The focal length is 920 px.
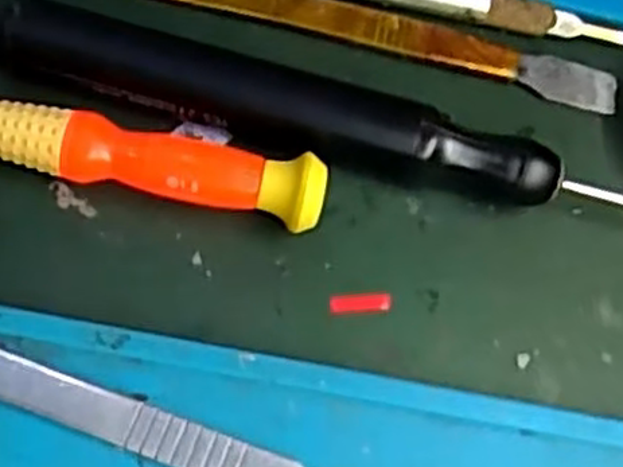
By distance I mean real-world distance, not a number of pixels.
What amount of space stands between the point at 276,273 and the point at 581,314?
0.064 m

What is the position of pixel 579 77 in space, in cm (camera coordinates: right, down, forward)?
(6.3, -3.8, 22.8)

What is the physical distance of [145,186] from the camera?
0.192 meters

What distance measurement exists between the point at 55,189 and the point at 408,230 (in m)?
0.077

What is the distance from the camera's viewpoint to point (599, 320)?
0.672 feet

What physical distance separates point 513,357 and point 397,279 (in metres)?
0.028

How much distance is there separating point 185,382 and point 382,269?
0.049 m

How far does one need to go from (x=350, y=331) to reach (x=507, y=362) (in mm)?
33

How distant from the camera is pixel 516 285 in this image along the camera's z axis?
0.671 feet

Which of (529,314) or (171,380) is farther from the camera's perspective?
(529,314)

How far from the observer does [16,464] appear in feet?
0.553

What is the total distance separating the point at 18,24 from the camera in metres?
0.192

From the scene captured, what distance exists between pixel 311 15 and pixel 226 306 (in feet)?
0.248

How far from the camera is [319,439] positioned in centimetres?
18.1

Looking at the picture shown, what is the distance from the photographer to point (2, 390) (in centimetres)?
17.3

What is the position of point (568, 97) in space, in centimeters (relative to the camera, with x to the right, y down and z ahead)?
(5.9, -3.2, 22.5)

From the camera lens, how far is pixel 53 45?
197mm

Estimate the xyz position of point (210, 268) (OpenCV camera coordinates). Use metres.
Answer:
(-0.021, 0.007, 0.195)

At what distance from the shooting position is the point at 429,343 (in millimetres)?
196
